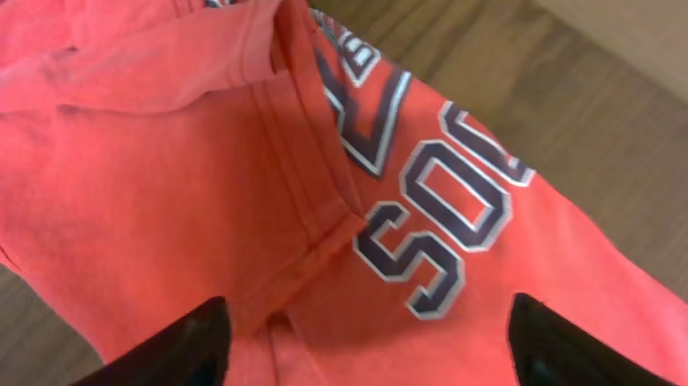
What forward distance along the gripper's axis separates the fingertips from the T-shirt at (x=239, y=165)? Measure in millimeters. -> Something like 78 mm.
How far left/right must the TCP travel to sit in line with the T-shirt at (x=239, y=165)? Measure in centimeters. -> 5.5 cm left to line up with the T-shirt at (x=239, y=165).
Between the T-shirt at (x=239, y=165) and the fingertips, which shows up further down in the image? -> In the image, the fingertips appear further down.
